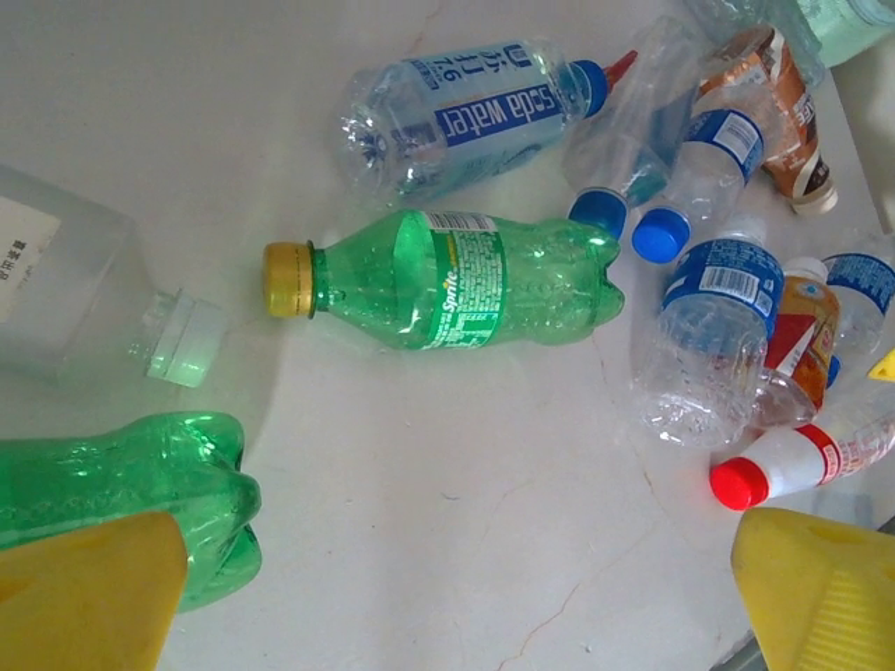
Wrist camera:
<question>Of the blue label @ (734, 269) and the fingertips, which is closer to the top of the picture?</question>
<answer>The blue label @ (734, 269) is closer to the top edge than the fingertips.</answer>
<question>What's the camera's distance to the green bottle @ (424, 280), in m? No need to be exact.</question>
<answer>Looking through the camera, the green bottle @ (424, 280) is about 0.22 metres away.</answer>
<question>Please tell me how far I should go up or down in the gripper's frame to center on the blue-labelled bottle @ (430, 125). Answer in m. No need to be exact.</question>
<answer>In the gripper's own frame, the vertical correction needed to align with the blue-labelled bottle @ (430, 125) is 0.05 metres up.</answer>
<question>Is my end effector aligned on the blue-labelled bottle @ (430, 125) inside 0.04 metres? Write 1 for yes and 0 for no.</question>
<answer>0</answer>
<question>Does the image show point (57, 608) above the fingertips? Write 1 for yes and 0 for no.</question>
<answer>0.</answer>
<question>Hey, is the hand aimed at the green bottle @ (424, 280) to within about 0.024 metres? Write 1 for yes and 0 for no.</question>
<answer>1</answer>
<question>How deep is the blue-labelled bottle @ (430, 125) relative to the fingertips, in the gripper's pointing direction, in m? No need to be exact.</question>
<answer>Along where the gripper points, the separation between its tips and the blue-labelled bottle @ (430, 125) is 0.17 metres.</answer>
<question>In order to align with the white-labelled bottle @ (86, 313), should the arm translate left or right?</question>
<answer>The white-labelled bottle @ (86, 313) lies to the gripper's left.</answer>
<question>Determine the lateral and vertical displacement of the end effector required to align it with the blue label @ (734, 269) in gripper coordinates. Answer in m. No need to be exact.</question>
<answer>To line the gripper up with the blue label @ (734, 269) in its own frame, it should move 0.16 metres right and 0.03 metres down.</answer>
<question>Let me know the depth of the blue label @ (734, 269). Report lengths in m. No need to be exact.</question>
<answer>The distance from the camera to the blue label @ (734, 269) is 0.32 metres.</answer>
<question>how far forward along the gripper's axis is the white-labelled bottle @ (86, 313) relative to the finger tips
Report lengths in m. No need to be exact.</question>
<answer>The remaining forward travel before the fingers are even with the white-labelled bottle @ (86, 313) is 0.07 metres.</answer>
